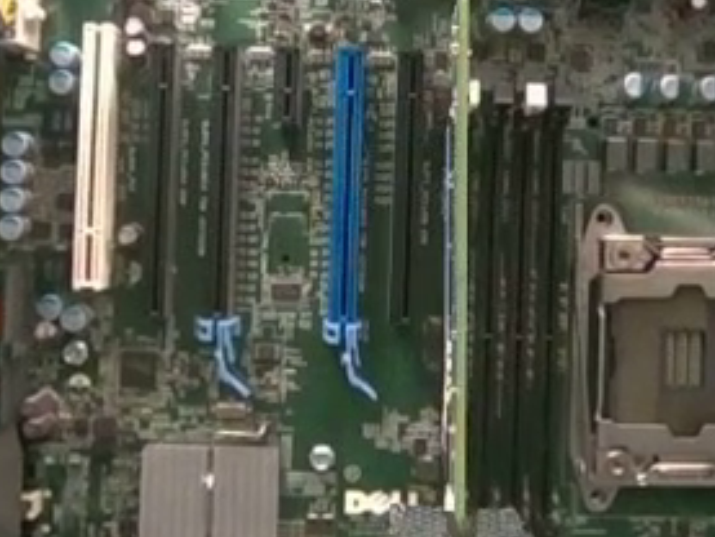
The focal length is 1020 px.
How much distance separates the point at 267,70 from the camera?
0.338 m

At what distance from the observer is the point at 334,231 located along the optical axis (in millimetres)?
332

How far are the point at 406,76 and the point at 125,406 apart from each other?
0.470ft

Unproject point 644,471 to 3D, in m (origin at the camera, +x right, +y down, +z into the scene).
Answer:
(0.096, 0.067, 0.343)

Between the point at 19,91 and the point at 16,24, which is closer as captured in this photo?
the point at 16,24

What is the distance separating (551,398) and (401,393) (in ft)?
0.164

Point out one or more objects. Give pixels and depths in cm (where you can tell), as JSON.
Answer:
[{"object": "ram", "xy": [463, 256]}, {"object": "CPU socket", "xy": [693, 357], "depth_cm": 34.2}]

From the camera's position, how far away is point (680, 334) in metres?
0.342

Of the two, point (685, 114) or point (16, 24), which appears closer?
point (16, 24)

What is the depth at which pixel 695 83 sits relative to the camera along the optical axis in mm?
337

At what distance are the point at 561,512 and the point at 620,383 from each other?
0.048m

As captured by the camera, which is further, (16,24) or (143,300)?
(143,300)

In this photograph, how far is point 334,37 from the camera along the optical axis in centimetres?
33.8

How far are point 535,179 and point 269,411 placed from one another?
0.117 metres

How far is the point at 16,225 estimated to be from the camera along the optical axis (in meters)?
0.334

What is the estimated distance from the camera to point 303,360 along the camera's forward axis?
34.5 centimetres

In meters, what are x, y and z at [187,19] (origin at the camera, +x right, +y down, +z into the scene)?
(-0.057, -0.084, 0.338)

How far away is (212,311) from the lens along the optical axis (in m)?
0.342
